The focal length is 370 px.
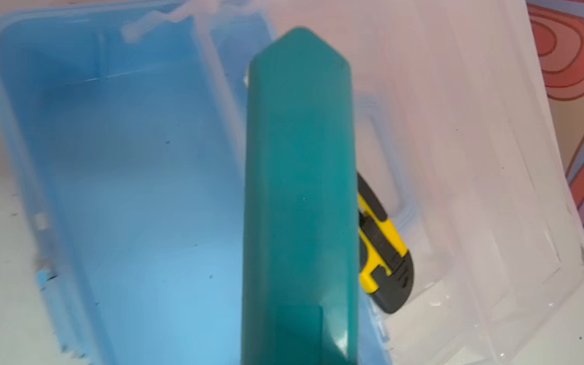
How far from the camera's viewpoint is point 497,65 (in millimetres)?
471

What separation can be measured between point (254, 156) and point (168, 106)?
0.21 m

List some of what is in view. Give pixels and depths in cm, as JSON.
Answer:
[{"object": "teal utility knife", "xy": [296, 202], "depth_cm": 8.4}]

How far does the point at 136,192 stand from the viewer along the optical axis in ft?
0.83

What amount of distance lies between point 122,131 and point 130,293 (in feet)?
0.33

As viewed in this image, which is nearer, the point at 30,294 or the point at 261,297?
the point at 261,297

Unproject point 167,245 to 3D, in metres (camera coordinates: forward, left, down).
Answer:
(0.257, 0.086, 0.041)

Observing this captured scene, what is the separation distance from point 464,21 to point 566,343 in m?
0.38

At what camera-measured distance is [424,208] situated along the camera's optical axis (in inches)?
14.76

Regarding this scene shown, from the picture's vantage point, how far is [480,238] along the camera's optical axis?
0.41 m

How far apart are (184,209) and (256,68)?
0.20 meters

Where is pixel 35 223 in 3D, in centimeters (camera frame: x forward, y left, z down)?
(16.9, 11.7, 1.7)

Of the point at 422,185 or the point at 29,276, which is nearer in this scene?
the point at 29,276

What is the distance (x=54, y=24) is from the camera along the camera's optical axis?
0.19 meters

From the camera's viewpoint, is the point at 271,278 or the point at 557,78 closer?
the point at 271,278

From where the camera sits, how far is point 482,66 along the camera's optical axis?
0.46 m

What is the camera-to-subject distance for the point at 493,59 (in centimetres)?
46.9

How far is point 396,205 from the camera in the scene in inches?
14.16
